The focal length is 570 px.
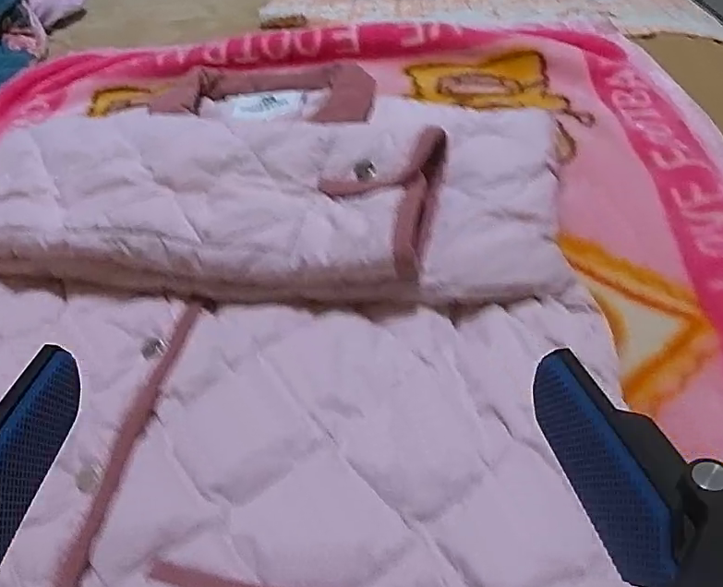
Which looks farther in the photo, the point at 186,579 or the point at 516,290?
the point at 516,290

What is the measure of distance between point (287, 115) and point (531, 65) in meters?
0.297

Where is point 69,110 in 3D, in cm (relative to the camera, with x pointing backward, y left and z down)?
(-64.5, 38.4, -23.2)

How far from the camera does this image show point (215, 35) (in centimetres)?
81.1

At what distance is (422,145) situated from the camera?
38.6 centimetres

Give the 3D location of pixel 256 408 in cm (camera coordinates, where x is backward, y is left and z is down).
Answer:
(-30.5, 5.7, 6.4)

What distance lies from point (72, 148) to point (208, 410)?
27.9 centimetres

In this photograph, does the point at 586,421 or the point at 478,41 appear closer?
the point at 586,421

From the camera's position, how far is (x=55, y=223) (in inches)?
14.43

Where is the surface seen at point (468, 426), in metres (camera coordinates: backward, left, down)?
(-0.289, -0.056, 0.071)

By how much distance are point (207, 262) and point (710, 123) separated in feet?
1.751

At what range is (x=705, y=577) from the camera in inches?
2.20

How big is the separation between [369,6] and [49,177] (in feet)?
2.017

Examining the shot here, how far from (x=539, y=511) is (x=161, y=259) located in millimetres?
273

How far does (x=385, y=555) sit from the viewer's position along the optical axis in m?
0.243

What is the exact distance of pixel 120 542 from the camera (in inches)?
9.64

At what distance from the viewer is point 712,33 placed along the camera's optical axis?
70.6 cm

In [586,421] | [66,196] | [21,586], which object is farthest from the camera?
[66,196]

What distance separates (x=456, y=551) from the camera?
0.240 meters

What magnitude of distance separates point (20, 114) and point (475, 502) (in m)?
0.733

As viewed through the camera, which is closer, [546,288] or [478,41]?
[546,288]

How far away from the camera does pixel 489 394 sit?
30.1 centimetres

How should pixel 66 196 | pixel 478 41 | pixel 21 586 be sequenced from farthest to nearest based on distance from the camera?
pixel 478 41 > pixel 66 196 > pixel 21 586
